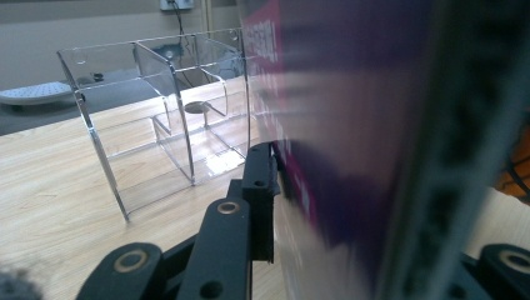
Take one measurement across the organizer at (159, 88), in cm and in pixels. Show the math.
Physical size: about 19.3 cm
Edge pixels: (148, 40), (202, 181)
Size in pixels = sqrt((202 - 148)^2 + (181 - 40)^2) = 151 px
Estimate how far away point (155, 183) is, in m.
0.33
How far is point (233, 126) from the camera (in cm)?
44.2
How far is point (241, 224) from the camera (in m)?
0.07
